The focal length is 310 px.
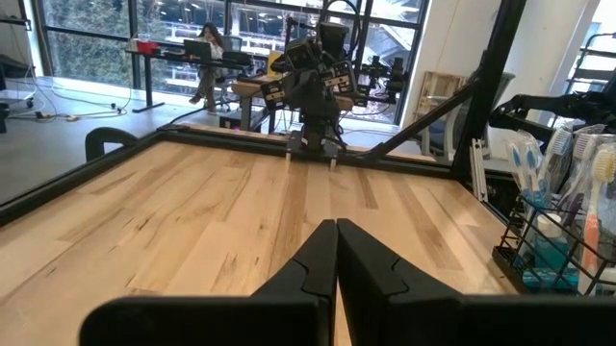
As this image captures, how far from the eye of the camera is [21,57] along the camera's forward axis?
386.1 cm

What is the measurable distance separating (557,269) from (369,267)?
41.3 centimetres

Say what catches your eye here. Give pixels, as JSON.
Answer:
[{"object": "small wire organizer", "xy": [515, 269]}]

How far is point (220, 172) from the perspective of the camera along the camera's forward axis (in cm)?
62.0

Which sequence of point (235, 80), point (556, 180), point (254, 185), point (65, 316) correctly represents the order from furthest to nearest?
point (235, 80), point (254, 185), point (556, 180), point (65, 316)

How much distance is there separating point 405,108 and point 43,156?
4426 millimetres

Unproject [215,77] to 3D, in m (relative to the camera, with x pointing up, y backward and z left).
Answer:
(1.446, -4.547, 1.388)

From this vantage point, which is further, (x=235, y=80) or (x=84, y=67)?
(x=84, y=67)

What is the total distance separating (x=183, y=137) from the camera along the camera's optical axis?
2.479 feet

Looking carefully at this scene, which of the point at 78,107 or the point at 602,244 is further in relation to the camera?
the point at 78,107

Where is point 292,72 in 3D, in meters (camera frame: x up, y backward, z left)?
(0.193, -0.581, 0.033)

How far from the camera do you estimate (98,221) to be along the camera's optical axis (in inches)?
16.10

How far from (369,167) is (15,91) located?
5017mm

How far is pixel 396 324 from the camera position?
5.4 cm

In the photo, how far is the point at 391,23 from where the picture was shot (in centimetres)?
446.9

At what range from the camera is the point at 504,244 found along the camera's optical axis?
471 millimetres

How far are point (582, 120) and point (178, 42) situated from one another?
485.3 centimetres

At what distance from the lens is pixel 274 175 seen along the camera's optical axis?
639 mm
